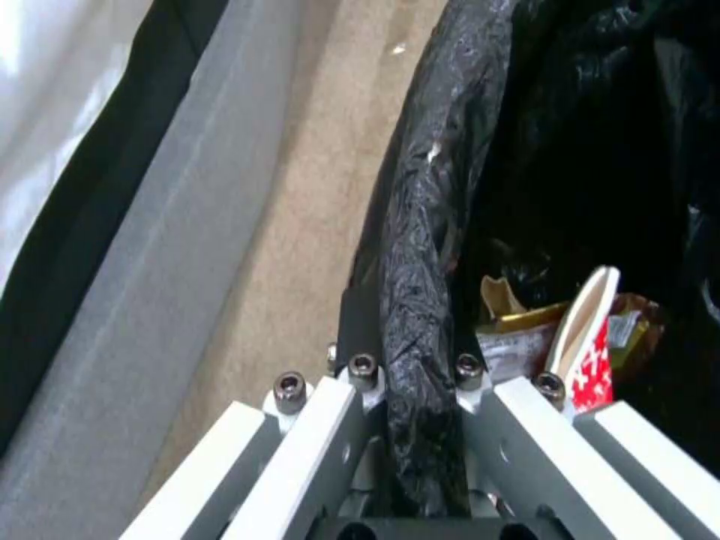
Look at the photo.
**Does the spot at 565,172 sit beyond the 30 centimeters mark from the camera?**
no

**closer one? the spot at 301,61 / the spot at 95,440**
the spot at 95,440

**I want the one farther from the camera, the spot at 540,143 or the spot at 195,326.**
the spot at 195,326

